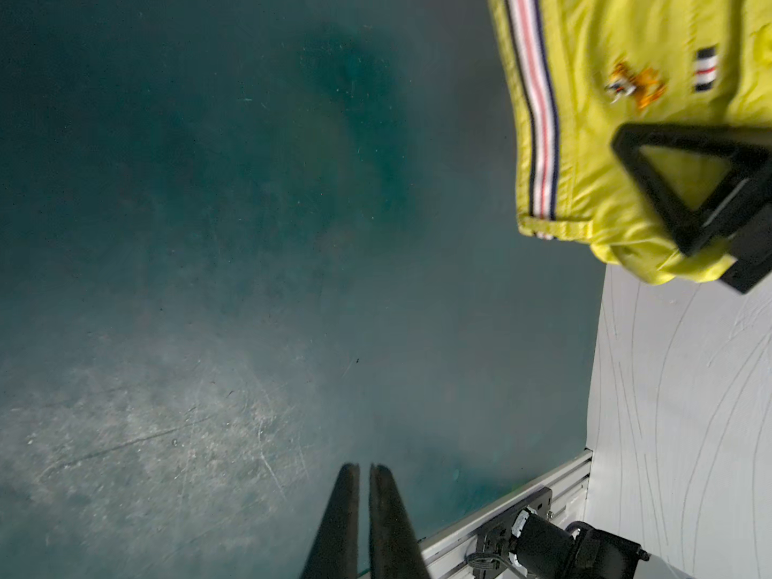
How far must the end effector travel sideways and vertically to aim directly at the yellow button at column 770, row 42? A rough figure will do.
20 cm right, then 11 cm up

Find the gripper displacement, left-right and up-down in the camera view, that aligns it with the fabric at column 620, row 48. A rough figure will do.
15 cm right, then 11 cm up

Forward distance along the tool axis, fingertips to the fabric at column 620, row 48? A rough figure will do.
approximately 18 cm

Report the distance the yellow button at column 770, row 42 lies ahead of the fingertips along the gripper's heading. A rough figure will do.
approximately 14 cm

